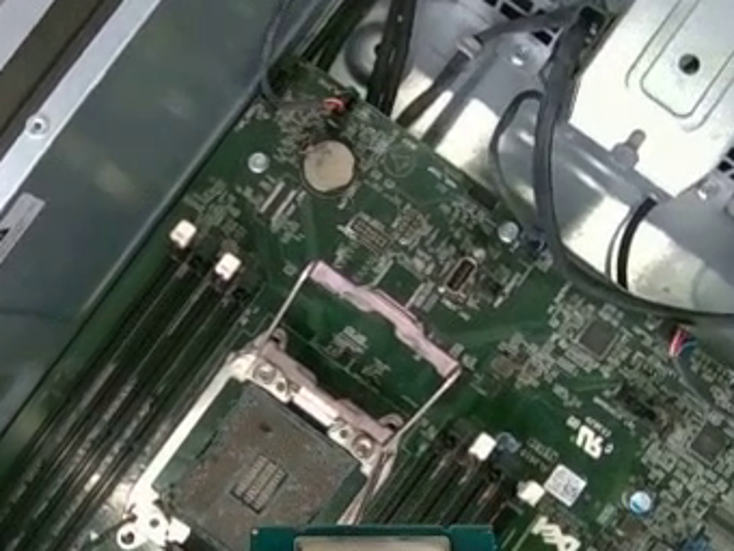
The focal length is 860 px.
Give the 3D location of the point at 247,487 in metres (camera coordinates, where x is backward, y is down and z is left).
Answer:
(-0.322, 0.080, 0.046)

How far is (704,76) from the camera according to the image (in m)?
0.26

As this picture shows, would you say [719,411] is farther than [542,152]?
Yes

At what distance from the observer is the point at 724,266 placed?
353mm

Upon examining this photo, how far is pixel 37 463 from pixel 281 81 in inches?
6.88

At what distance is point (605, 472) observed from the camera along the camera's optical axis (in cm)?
33.0

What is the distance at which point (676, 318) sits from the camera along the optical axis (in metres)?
0.33

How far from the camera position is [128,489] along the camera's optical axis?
32.1 centimetres

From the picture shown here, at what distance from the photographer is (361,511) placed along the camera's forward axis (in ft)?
1.05

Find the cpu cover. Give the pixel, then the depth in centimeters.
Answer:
(383,305), 32.9 centimeters

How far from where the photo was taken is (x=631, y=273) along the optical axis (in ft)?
1.15

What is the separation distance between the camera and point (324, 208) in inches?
13.18

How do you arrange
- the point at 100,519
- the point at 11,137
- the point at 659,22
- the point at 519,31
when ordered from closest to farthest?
the point at 11,137 < the point at 659,22 < the point at 100,519 < the point at 519,31

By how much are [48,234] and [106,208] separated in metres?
0.03

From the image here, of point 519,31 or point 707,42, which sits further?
point 519,31

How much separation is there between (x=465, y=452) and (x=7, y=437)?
17.5cm

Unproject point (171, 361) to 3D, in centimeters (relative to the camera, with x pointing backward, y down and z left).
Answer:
(-32.4, 3.3, 7.5)

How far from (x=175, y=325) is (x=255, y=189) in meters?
0.06
